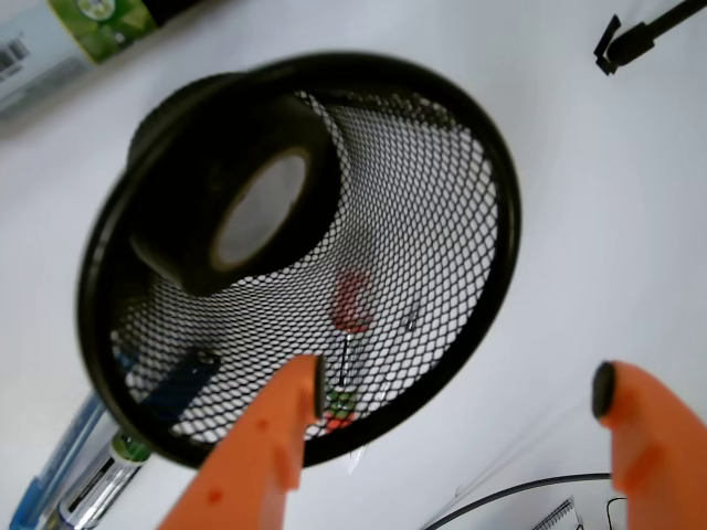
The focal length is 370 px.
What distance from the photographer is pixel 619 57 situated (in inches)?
7.93

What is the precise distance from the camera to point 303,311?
194 mm

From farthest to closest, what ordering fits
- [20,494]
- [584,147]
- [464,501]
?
1. [464,501]
2. [584,147]
3. [20,494]

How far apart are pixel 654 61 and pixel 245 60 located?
24.3 centimetres

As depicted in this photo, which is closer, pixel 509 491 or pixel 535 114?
pixel 535 114

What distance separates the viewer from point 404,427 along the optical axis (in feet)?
0.96

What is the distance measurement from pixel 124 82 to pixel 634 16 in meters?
0.25

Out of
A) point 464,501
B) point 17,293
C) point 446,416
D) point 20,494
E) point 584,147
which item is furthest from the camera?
point 464,501

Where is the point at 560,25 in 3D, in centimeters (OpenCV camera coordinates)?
(9.8, -12.4, 19.0)

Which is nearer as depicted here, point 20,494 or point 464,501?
point 20,494

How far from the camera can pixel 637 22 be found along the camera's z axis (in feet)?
0.67

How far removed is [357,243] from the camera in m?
0.18

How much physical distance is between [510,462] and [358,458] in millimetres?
214

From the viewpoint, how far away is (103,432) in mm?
178

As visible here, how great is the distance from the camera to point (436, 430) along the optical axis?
31.6cm

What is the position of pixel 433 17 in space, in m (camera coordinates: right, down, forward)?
(0.029, -0.110, 0.162)

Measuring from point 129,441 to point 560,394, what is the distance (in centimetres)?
37.5

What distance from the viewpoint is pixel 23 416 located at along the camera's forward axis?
0.534 ft

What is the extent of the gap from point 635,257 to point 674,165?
80mm

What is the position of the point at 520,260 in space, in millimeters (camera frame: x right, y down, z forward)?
(107, -8, 261)

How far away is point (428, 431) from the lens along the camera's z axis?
0.31m

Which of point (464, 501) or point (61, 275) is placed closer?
point (61, 275)

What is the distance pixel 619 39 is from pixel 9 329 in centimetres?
31.6
